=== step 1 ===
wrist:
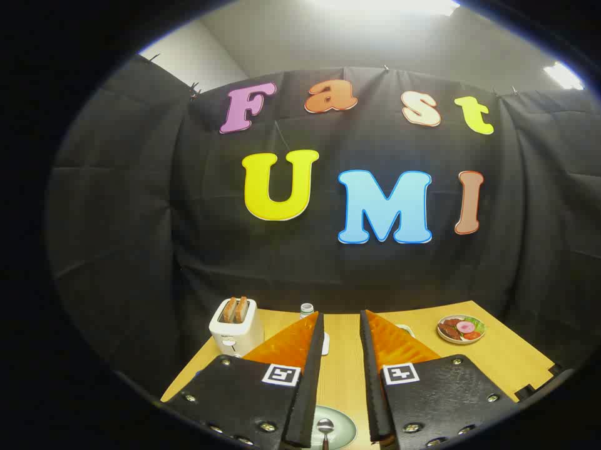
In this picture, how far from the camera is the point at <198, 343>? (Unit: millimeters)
That's 803 millimeters.
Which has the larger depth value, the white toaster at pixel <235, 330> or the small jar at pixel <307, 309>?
The more distant is the small jar.
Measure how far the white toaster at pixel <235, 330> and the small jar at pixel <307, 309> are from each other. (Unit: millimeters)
It's about 225 millimeters.
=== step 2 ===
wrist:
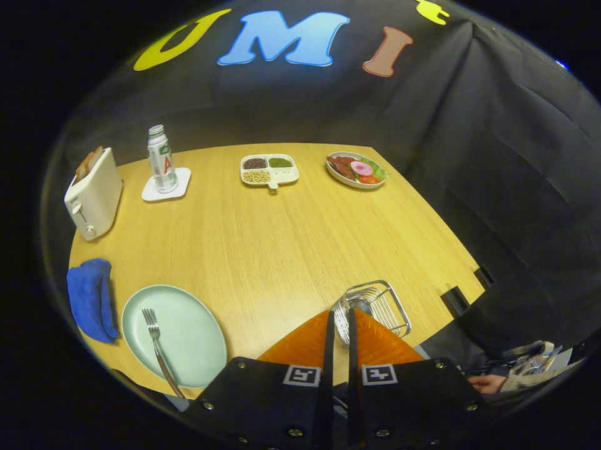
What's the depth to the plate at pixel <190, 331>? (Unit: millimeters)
It's 242 millimeters away.
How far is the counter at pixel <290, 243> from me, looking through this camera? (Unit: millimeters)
Roughly 416 millimeters from the viewpoint.
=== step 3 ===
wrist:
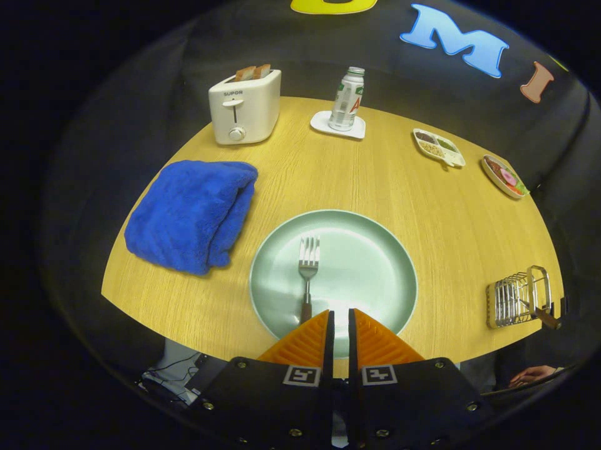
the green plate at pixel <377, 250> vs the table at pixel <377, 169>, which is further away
The table sits farther back.
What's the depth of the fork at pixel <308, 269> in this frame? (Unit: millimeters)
Estimated at 248 millimeters.
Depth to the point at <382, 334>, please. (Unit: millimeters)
The camera is 95 millimeters from the point at <382, 334>.
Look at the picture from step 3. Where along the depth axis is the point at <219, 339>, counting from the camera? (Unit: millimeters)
That's 196 millimeters.
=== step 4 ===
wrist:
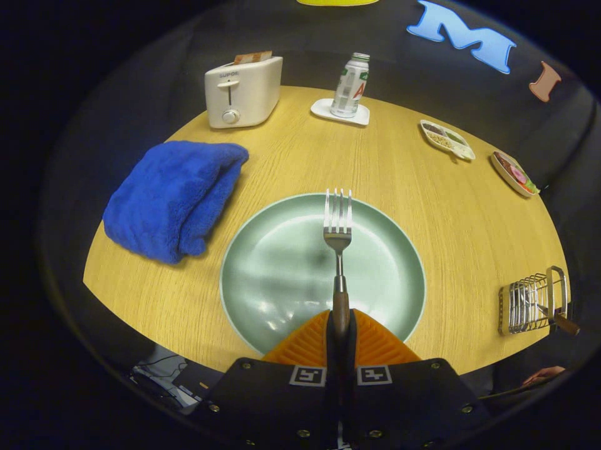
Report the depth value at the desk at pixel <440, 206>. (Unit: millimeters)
Around 282 millimeters.
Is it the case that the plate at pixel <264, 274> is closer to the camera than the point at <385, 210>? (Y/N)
Y
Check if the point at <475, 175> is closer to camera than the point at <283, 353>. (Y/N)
N
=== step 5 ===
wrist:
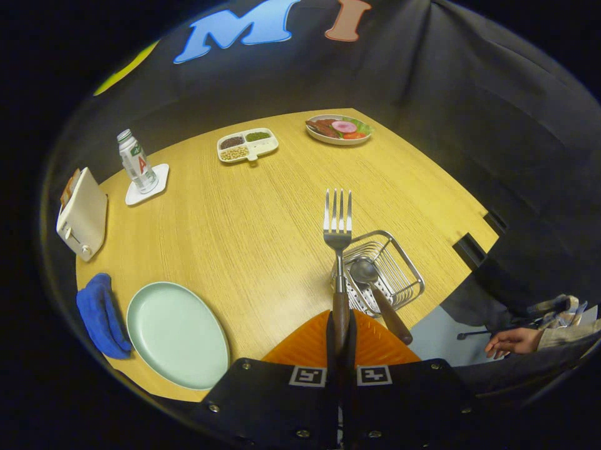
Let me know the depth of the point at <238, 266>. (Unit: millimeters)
I'd say 314 millimeters.
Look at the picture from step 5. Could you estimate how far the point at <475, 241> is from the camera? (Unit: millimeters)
306 millimeters, roughly.
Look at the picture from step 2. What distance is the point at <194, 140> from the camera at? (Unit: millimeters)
It's roughly 643 millimeters from the lens.
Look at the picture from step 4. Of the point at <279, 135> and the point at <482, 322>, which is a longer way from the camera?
The farther one is the point at <279, 135>.
